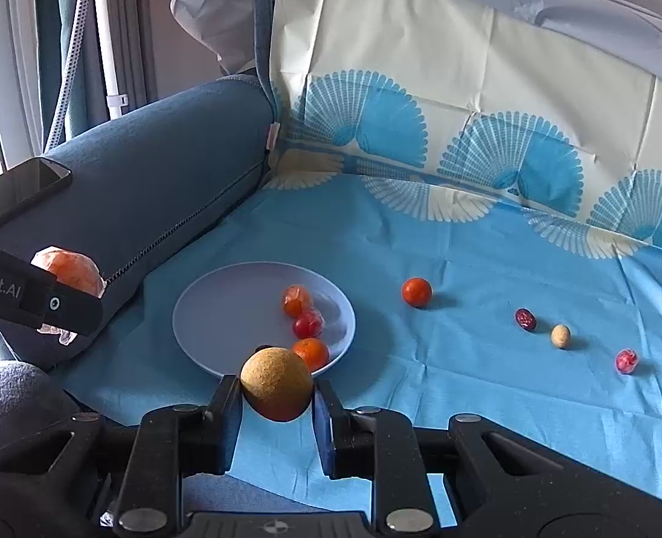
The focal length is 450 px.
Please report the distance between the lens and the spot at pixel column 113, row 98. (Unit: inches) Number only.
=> 35.0
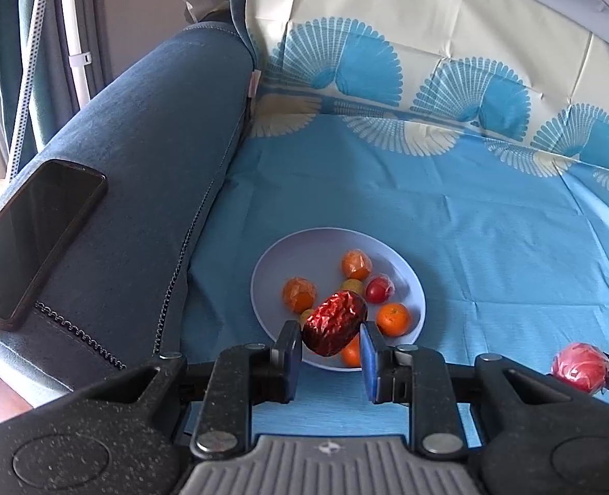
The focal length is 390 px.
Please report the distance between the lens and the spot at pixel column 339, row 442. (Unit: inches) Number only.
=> 2.4
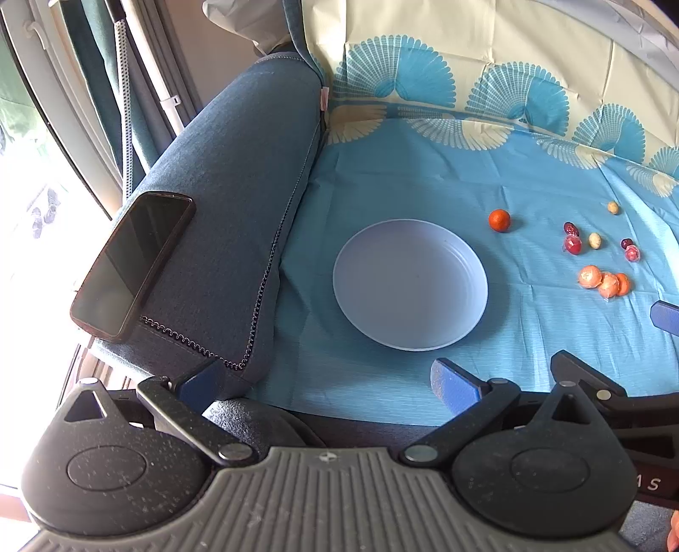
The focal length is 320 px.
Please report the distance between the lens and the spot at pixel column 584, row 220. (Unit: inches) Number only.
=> 17.4
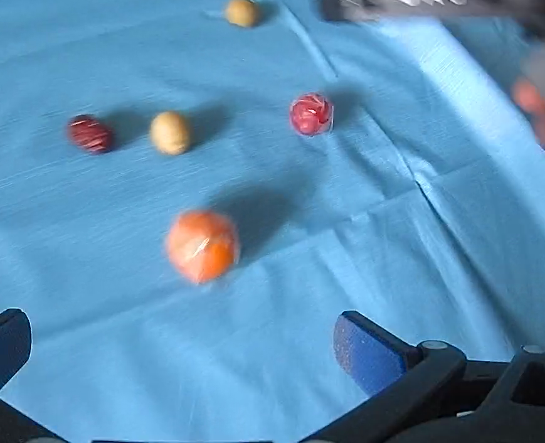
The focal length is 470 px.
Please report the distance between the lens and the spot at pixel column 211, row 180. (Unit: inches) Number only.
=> 11.6
